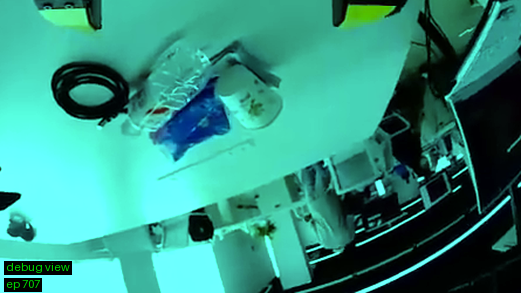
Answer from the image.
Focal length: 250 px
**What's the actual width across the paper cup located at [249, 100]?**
Somewhere near 6.0 cm.

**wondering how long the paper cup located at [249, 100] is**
close to 10.0 cm

